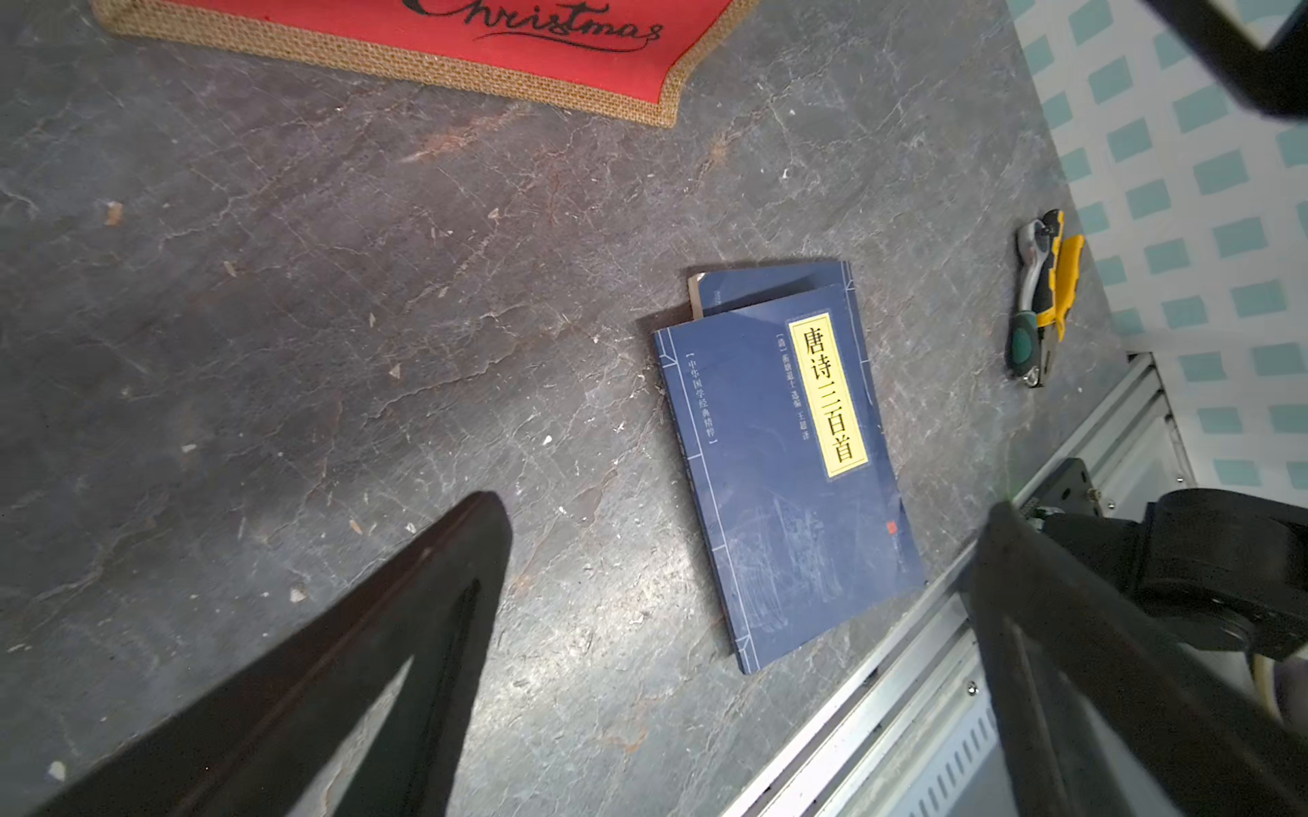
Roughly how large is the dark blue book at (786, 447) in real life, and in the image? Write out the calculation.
Physical size ≈ 19.0 cm
Edges: (750, 305), (832, 626)
Size in the image = √((832 - 750)² + (626 - 305)²) = 331 px
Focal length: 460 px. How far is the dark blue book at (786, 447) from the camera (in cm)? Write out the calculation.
Distance from the camera = focal length × physical size / size in the image = 460 × 19.0 / 331 = 26.4 cm
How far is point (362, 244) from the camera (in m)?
0.216
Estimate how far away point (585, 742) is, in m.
0.225
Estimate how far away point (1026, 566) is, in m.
0.078
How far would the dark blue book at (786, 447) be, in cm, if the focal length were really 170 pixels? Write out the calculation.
Distance from the camera = focal length × physical size / size in the image = 170 × 19.0 / 331 = 9.8 cm
